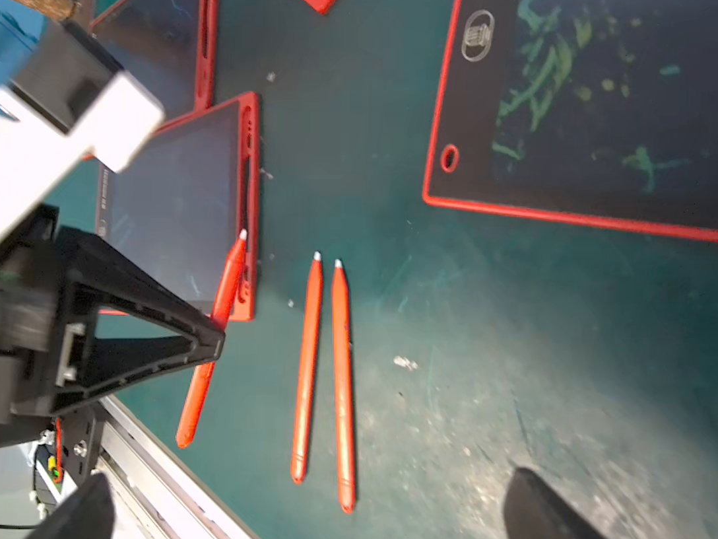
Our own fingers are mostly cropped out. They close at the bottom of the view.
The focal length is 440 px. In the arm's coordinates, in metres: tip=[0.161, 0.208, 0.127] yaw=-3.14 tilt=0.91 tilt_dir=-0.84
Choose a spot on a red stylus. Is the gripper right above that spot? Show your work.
Red stylus: pixel (340, 273)
Where the gripper would land: (492, 421)
Offset right in the picture ~ -0.075 m
Offset up in the picture ~ 0.063 m
Picture right, in the arm's axes = (cos(yaw), sin(yaw)) = (cos(-3.14), sin(-3.14)) = (-1.000, -0.002)
Picture up, in the arm's axes = (-sin(yaw), cos(yaw)) = (0.002, -1.000)
Move = offset right * picture right + offset up * picture up = -0.075 * (-1.000, -0.002) + 0.063 * (0.002, -1.000) = (0.075, -0.063) m
New position = tip + move = (0.161, 0.208) + (0.075, -0.063) = (0.236, 0.145) m
Distance to move = sqrt(0.075**2 + (-0.063)**2) = 0.098 m
Lined up (within 0.02 m)? 0.098 >= 0.02, so no
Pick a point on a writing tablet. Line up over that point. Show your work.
Writing tablet: pixel (687, 78)
Where the gripper would land: (492, 421)
Offset right in the picture ~ 0.074 m
Offset up in the picture ~ 0.115 m
Picture right, in the arm's axes = (cos(yaw), sin(yaw)) = (cos(-3.14), sin(-3.14)) = (-1.000, -0.002)
Picture up, in the arm's axes = (-sin(yaw), cos(yaw)) = (0.002, -1.000)
Move = offset right * picture right + offset up * picture up = 0.074 * (-1.000, -0.002) + 0.115 * (0.002, -1.000) = (-0.074, -0.115) m
New position = tip + move = (0.161, 0.208) + (-0.074, -0.115) = (0.087, 0.093) m
Distance to move = sqrt((-0.074)**2 + (-0.115)**2) = 0.137 m
Lined up already (within 0.02 m)? 0.137 >= 0.02, so no
